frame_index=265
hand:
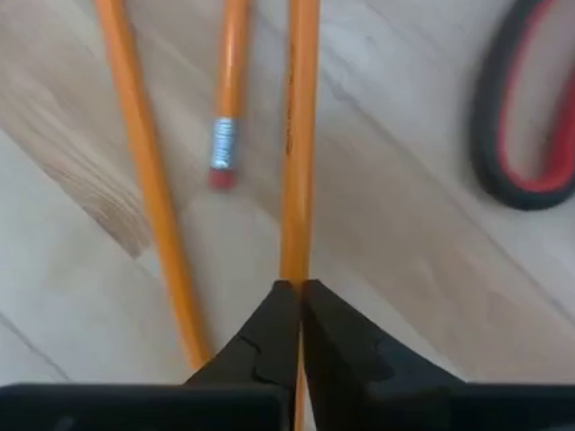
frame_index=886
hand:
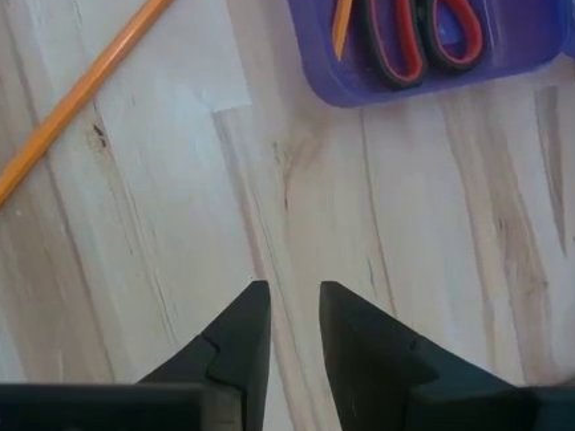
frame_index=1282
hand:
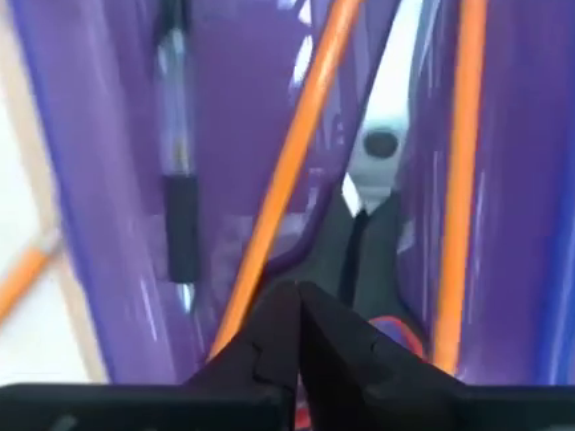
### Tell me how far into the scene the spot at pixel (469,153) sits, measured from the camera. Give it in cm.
14.5 centimeters

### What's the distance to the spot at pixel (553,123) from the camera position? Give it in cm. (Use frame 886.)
28.1 centimeters

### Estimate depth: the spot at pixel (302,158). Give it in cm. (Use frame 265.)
12.2 centimeters

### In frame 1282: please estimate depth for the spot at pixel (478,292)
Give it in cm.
16.3 centimeters

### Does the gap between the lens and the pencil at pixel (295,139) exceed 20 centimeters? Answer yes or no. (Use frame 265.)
no

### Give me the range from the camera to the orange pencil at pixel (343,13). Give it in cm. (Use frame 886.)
21.9 centimeters

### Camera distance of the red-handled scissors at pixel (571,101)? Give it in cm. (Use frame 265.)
12.2 centimeters

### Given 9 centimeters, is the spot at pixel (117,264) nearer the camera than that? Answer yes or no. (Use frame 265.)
no

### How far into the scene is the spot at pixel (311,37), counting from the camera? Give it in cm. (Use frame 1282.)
13.3 centimeters

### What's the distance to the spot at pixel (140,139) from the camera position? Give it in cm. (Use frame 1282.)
13.8 centimeters

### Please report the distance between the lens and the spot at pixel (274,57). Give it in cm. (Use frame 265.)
12.5 centimeters

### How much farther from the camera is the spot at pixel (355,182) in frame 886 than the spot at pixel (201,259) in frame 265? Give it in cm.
10.4 centimeters

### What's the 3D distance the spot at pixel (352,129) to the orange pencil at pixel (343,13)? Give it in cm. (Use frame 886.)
5.7 centimeters

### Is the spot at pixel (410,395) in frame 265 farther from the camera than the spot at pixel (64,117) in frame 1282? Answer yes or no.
no

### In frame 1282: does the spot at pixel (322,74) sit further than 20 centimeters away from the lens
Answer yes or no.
no

